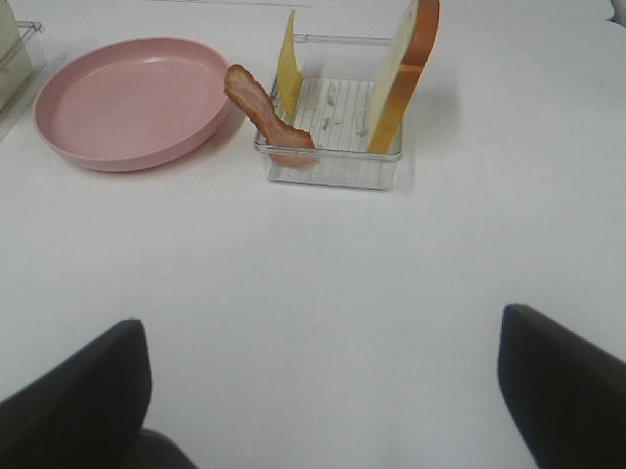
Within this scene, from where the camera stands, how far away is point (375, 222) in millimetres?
447

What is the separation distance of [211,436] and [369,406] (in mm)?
106

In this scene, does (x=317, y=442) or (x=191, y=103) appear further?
(x=191, y=103)

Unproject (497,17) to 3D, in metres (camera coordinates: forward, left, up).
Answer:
(0.646, -0.238, 0.280)

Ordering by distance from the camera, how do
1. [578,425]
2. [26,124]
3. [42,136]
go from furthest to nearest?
[26,124] → [42,136] → [578,425]

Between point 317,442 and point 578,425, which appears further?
point 317,442

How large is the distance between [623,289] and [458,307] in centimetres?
13.0

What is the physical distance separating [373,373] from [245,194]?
20.5 cm

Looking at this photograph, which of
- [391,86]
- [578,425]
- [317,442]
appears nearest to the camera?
[578,425]

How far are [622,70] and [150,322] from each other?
568 mm

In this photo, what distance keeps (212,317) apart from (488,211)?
255 millimetres

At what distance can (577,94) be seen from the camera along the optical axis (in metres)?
0.547

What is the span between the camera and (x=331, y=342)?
0.377 metres

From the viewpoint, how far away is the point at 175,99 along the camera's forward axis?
1.822 feet

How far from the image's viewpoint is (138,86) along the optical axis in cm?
57.1

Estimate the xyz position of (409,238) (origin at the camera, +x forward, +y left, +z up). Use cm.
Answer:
(43.5, -8.3, -0.3)

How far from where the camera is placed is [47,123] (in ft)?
1.689

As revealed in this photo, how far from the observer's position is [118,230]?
0.451 meters

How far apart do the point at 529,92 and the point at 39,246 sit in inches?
20.22

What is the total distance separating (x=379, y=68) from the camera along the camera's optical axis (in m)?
0.566

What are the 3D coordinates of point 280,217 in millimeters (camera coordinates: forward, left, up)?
(454, 30, 16)

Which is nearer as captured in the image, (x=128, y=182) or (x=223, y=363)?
(x=223, y=363)

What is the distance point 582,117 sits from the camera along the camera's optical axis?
524 mm
